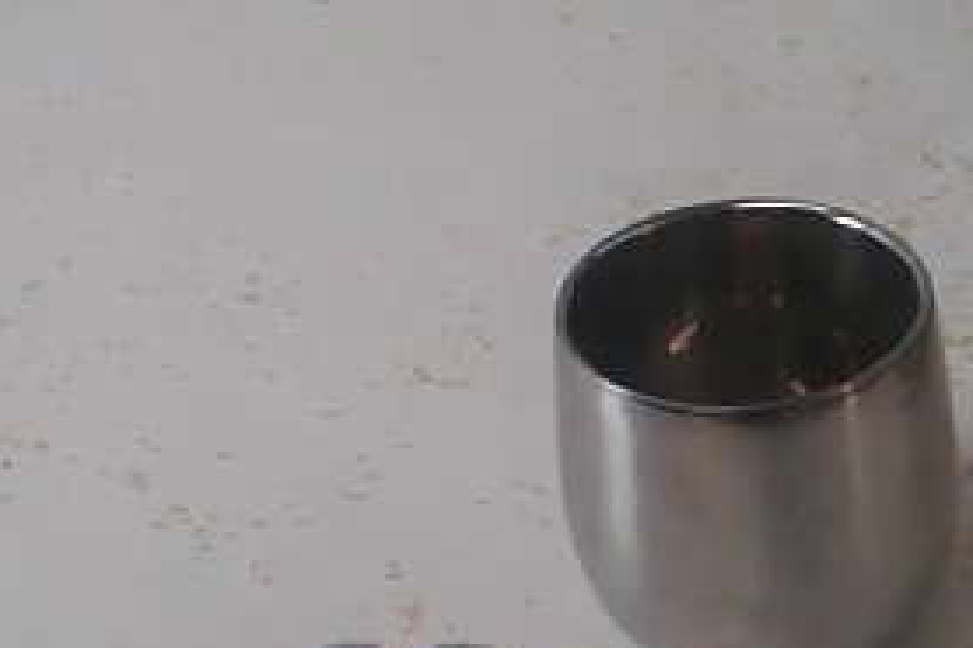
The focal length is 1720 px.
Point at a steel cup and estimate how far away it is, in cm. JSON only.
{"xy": [754, 439], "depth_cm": 28.2}
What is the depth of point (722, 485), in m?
0.288
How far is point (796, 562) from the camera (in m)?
0.295
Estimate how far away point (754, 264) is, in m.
0.334
